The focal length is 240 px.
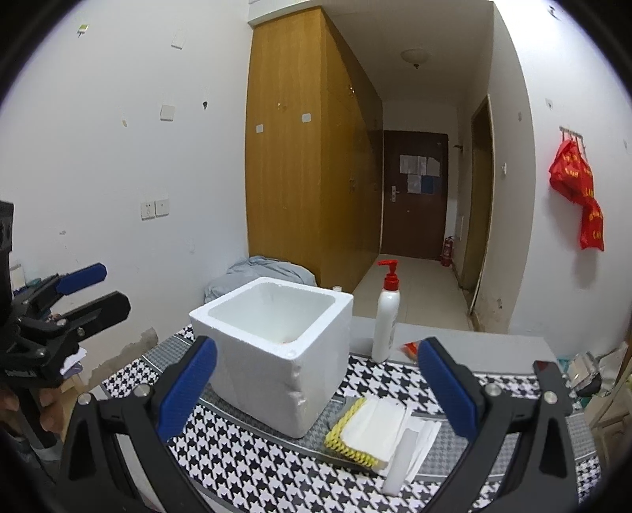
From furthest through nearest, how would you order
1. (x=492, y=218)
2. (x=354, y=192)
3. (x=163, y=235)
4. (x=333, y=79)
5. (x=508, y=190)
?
(x=354, y=192)
(x=492, y=218)
(x=333, y=79)
(x=508, y=190)
(x=163, y=235)

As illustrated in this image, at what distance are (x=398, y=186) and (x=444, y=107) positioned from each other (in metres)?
1.61

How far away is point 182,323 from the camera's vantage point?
126.5cm

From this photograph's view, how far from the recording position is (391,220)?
3704mm

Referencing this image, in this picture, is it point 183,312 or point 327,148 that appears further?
point 327,148

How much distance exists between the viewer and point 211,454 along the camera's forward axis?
235 millimetres

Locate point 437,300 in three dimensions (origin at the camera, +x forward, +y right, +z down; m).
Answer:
(2.298, 1.267, 0.330)

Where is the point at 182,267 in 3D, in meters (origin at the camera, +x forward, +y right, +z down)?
(1.237, -0.764, -0.005)

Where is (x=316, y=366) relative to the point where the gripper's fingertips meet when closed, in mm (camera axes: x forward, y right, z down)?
(143, 0, 80)

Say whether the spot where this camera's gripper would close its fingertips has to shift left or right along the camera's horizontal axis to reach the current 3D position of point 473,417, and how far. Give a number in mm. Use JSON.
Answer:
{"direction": "right", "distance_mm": 52}

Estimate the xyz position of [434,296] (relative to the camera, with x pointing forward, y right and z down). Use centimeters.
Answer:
(238.1, 127.5, 30.1)

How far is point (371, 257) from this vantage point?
3.29 meters

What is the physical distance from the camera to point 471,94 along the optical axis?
68.94 inches

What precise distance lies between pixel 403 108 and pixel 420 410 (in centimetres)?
407.6

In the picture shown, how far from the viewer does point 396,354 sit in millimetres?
459

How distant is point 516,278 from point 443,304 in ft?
3.81

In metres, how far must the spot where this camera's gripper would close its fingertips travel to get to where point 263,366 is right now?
0.15

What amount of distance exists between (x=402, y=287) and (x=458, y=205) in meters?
1.62

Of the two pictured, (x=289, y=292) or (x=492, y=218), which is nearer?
(x=289, y=292)

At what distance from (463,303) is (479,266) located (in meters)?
0.53

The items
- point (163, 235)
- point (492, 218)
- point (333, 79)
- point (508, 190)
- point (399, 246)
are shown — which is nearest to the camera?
point (163, 235)

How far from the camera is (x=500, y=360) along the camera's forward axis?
0.38 meters

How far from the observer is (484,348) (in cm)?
43.3

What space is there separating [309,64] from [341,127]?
1.855 feet

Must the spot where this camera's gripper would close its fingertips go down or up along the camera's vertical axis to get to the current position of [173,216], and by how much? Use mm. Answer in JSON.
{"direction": "up", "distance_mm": 322}

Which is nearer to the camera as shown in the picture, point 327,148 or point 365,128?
point 327,148

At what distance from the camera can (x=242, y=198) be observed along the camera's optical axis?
1.64 m
